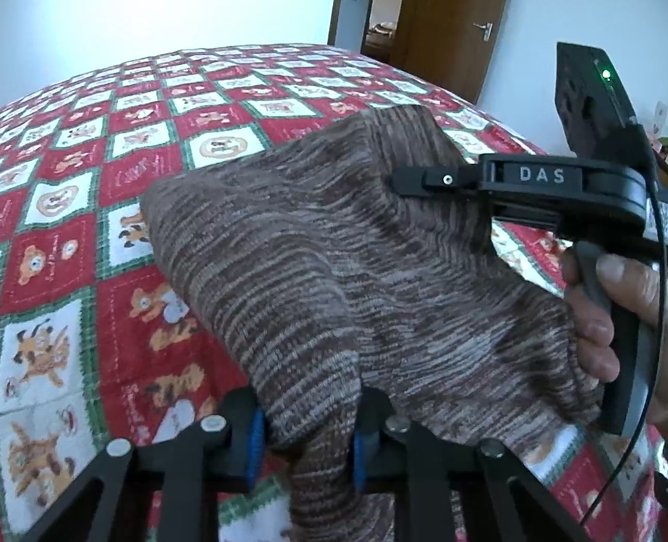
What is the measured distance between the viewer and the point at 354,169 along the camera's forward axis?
0.193 meters

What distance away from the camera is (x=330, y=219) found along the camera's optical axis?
182mm

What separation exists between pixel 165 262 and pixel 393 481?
0.125 meters

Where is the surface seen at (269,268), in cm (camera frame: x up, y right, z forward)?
(0.1, -2.3, 11.0)

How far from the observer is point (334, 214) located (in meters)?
0.184

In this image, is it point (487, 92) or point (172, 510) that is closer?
point (172, 510)

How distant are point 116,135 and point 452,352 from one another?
1.467 ft

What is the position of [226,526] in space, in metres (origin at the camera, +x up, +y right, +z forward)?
(-0.112, -0.044, 0.100)

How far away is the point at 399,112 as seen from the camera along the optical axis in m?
0.201

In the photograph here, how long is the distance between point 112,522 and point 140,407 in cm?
11.4

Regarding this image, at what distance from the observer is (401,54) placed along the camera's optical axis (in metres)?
2.289

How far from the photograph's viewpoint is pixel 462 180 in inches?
6.18

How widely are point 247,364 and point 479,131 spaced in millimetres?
595

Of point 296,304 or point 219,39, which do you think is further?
point 219,39

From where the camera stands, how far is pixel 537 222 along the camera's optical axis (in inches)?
6.15

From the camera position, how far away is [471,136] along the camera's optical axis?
18.82 inches

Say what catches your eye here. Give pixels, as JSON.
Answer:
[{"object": "brown-and-grey striped knit garment", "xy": [315, 263]}]

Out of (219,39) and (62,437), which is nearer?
(62,437)
